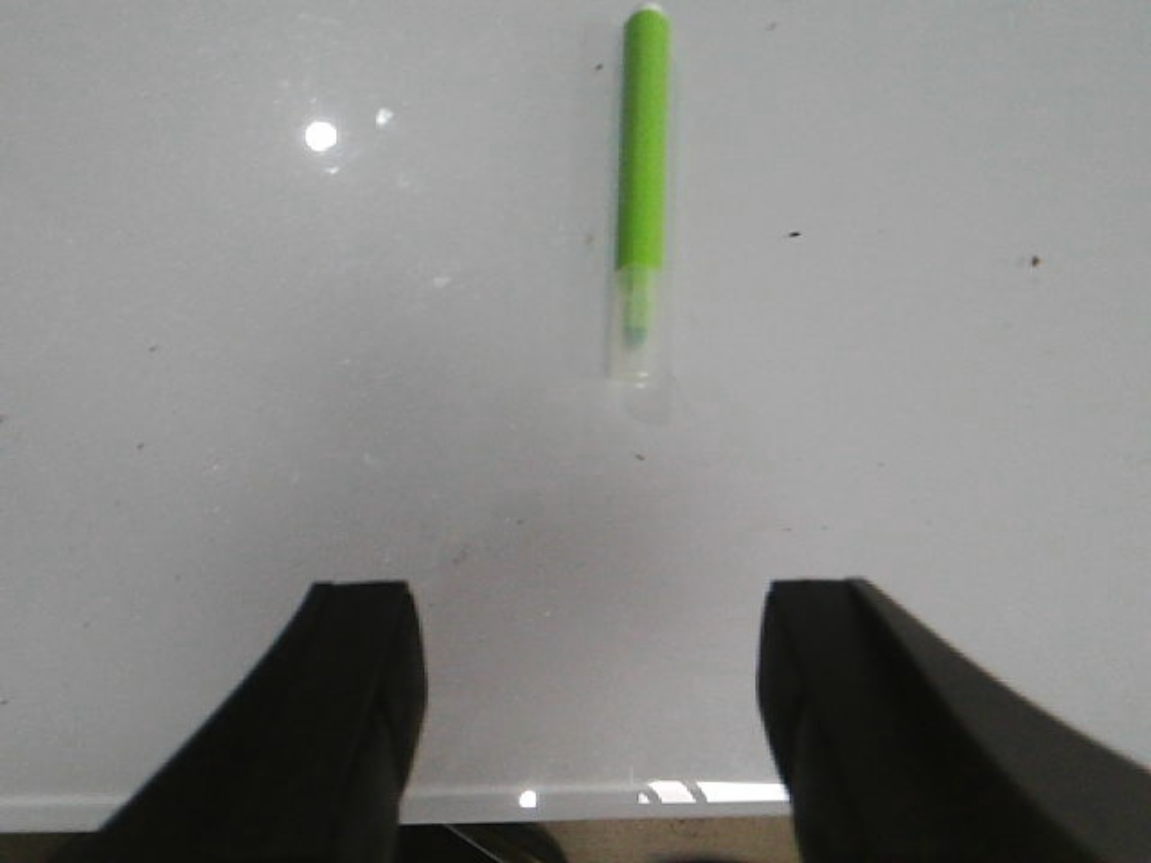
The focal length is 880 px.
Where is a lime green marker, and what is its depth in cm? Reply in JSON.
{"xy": [637, 304], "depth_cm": 30.2}
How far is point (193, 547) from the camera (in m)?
0.28
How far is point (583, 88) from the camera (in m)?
0.32
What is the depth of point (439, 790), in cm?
26.8
